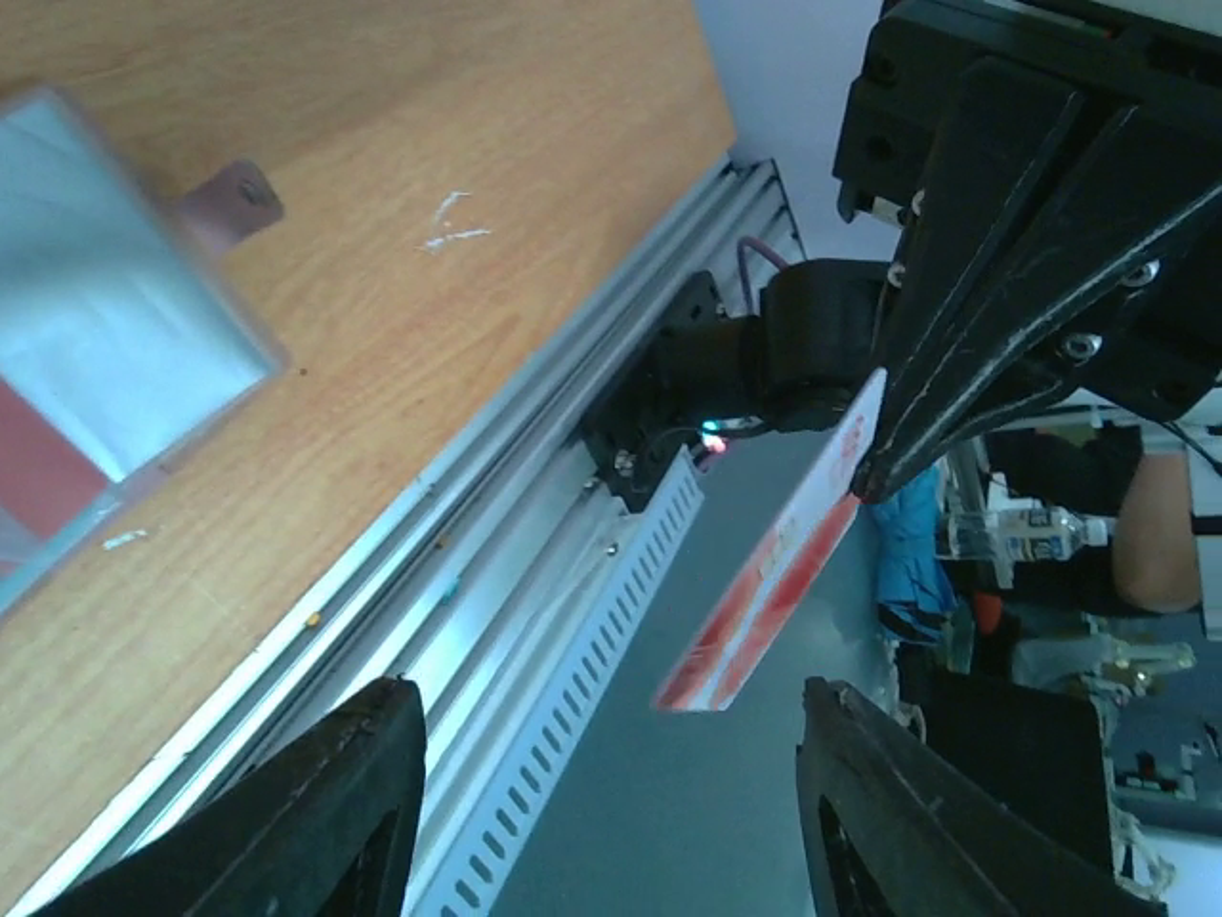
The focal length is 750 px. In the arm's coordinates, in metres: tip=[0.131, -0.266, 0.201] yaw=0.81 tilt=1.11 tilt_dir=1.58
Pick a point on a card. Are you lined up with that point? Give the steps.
Card: pixel (764, 583)
Going straight down, the gripper lands at: (32, 656)
Error right in the image: about 0.030 m
Error up in the image: about 0.018 m
Image right, in the arm's axes = (cos(yaw), sin(yaw)) = (cos(0.81), sin(0.81)) = (0.689, 0.724)
Image up, in the arm's axes = (-sin(yaw), cos(yaw)) = (-0.724, 0.689)
Move = error right * image right + error up * image up = 0.030 * (0.689, 0.724) + 0.018 * (-0.724, 0.689) = (0.008, 0.034) m
Target = tip + move = (0.131, -0.266) + (0.008, 0.034) = (0.139, -0.232) m
Length of the move = sqrt(0.008^2 + 0.034^2) = 0.035 m
Lined up (within 0.02 m)? 0.035 >= 0.02, so no
